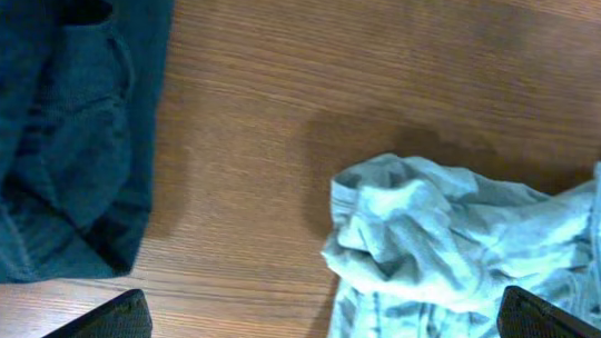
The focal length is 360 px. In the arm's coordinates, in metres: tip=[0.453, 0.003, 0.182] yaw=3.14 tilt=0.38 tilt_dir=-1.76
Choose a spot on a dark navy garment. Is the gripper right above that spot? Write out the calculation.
Dark navy garment: at (70, 36)
Where the gripper would land: (308, 202)
Gap right in the image ~ -0.127 m
Gap up in the image ~ 0.101 m
Image right, in the arm's axes = (cos(yaw), sin(yaw)) = (cos(3.14), sin(3.14)) = (-1.000, 0.002)
Image up, in the arm's axes = (-sin(yaw), cos(yaw)) = (-0.002, -1.000)
Move = gap right * image right + gap up * image up = -0.127 * (-1.000, 0.002) + 0.101 * (-0.002, -1.000) = (0.127, -0.101) m
Goal = tip + move = (0.453, 0.003) + (0.127, -0.101) = (0.580, -0.098) m
Length of the move = sqrt(0.127**2 + (-0.101)**2) = 0.162 m
Lined up (within 0.02 m)? 0.162 >= 0.02, so no
